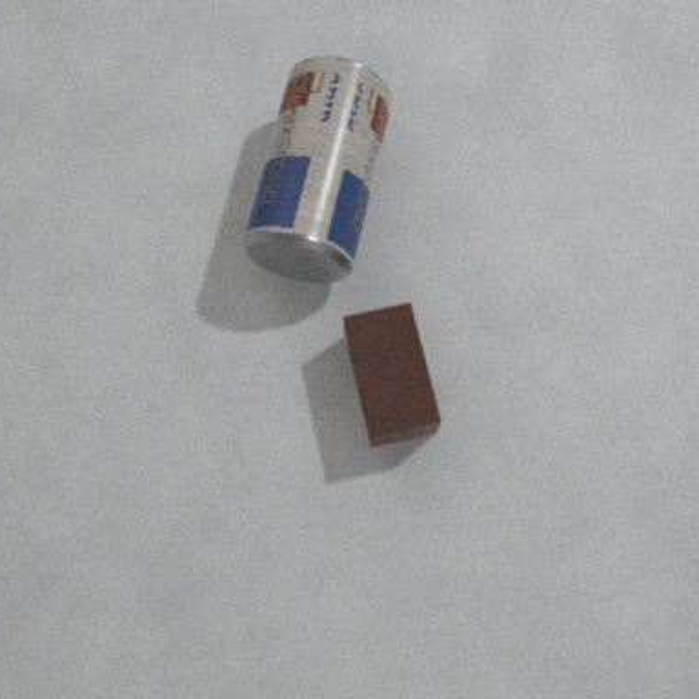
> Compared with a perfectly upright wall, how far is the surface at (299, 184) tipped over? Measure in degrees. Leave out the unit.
84
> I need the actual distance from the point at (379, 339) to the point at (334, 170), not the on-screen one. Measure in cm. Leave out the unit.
9.9
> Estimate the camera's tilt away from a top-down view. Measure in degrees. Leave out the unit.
16
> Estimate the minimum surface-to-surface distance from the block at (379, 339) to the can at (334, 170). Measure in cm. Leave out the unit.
2.7
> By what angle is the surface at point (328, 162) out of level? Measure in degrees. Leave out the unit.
17
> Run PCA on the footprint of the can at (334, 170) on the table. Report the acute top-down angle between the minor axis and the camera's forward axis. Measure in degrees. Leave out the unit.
77
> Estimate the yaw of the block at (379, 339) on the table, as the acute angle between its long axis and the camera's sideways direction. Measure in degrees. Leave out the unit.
77
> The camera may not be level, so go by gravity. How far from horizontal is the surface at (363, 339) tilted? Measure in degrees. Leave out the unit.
0
